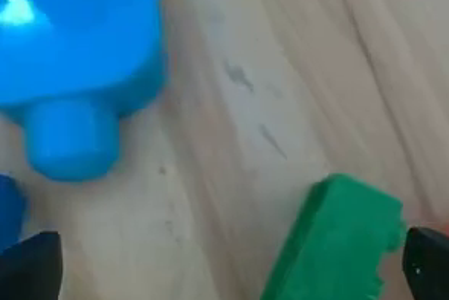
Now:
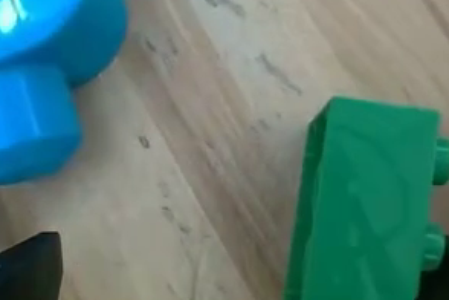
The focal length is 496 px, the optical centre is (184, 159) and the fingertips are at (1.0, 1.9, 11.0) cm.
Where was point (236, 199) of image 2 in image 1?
[222, 225]
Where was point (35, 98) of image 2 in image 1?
[96, 123]
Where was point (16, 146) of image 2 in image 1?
[75, 154]
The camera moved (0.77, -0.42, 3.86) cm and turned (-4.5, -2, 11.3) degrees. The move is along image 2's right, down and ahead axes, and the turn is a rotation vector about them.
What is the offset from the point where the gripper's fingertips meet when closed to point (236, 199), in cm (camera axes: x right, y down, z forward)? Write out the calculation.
Same point in image 1: (222, 225)
Lens distortion: small
Without the rotation = (222, 225) rotated by (4.5, 2, -11.3) degrees = (247, 176)
Disparity in y = 176 - 199 = -23 px
Pixels from centre = 176 - 159 = 17 px
Depth = (focal length * move down - pixels from centre * move ahead) / disparity = (496 * (-0.42) - 17 * 3.86) / (-23) = (-208.32 - 65.62) / (-23) = -273.94 / (-23) = 11.9 cm
Right of the camera = (x - centre x) * depth / focal length = (236 - 184) * 11.9 / 496 = 1.2 cm
Down from the camera = (y - centre y) * depth / focal length = (199 - 159) * 11.9 / 496 = 1.0 cm
From the fingertips = (right, down, depth) - fingertips = (1.2, 1.0, 11.9) - (1.0, 1.9, 11.0) = (0.2, -0.9, 0.9) cm
Between the fingers? maybe
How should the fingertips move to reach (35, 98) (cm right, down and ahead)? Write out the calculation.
Same point in image 1: (96, 123)
Lens distortion: small
Without the rotation = (96, 123) rotated by (4.5, 2, -11.3) degrees = (104, 100)
Disparity in x = 104 - 35 = 69 px
Pixels from centre = 104 - 184 = -80 px
Depth = (focal length * move right - pixels from centre * move ahead) / disparity = (496 * 0.77 - (-80) * 3.86) / 69 = (381.92 - (-308.8)) / 69 = 690.72 / 69 = 10.0 cm
Right of the camera = (x - centre x) * depth / focal length = (35 - 184) * 10.0 / 496 = -3.0 cm
Down from the camera = (y - centre y) * depth / focal length = (98 - 159) * 10.0 / 496 = -1.2 cm
From the fingertips = (right, down, depth) - fingertips = (-3.0, -1.2, 10.0) - (1.0, 1.9, 11.0) = (-4.0, -3.1, -1.0) cm
Between the fingers? no
